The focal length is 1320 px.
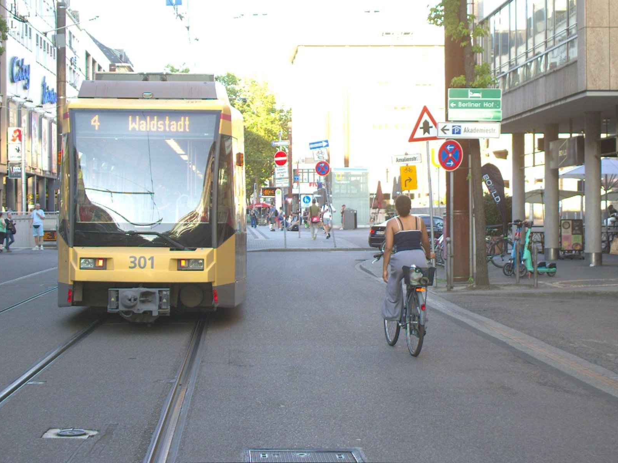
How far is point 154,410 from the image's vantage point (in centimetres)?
1031

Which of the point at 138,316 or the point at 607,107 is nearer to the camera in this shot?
the point at 138,316

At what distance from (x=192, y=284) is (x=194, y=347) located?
44.9 inches

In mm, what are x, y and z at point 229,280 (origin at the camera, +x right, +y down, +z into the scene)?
(-988, 599, 16347)

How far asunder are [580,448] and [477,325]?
382 inches

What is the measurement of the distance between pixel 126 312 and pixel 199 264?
1.06m

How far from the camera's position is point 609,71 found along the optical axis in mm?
28148

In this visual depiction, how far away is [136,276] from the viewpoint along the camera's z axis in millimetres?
15869

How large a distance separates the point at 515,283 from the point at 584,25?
23.7ft

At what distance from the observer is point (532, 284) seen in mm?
26774

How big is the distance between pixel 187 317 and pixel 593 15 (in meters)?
13.9

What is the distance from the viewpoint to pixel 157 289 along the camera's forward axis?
16.5 meters

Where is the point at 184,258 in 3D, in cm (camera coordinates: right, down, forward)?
(-150, 33, 1595)

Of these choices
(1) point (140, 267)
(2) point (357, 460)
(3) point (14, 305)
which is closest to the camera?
(2) point (357, 460)

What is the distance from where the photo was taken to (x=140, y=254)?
15.9m

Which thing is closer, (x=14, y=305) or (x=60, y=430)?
(x=60, y=430)

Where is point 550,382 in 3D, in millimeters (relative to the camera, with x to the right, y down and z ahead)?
(2239, 1392, 12296)

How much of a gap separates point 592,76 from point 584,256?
9785 mm

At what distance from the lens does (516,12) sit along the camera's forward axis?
3792cm

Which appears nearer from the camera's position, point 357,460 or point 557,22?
point 357,460

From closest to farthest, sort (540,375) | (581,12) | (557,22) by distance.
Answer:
1. (540,375)
2. (581,12)
3. (557,22)

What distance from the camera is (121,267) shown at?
15911 mm

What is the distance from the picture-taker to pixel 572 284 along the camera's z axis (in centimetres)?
2612
